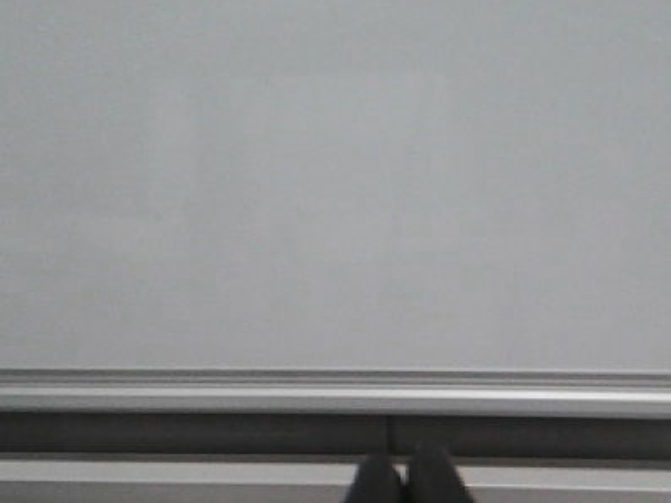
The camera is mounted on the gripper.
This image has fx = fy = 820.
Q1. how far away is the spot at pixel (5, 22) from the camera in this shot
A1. About 0.304 meters.

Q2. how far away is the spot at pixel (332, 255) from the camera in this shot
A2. About 0.314 meters.

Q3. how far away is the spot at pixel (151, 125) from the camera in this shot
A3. About 0.308 meters.

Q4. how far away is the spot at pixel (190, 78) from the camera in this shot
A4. About 0.299 meters.

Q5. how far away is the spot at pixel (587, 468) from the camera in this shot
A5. About 0.339 meters.

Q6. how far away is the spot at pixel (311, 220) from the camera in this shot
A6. About 0.311 meters.

